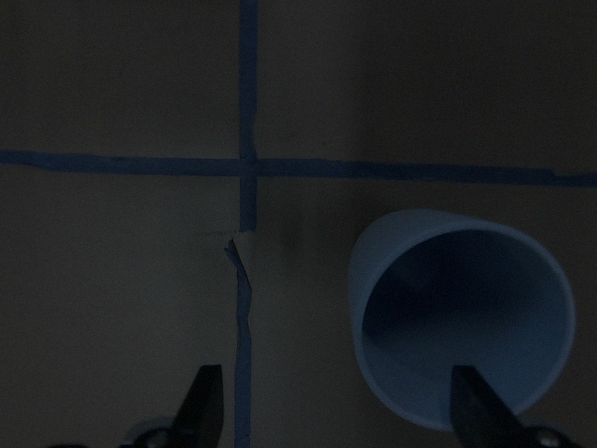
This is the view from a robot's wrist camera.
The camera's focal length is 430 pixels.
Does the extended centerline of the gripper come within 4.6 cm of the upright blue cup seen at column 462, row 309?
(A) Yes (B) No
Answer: (B) No
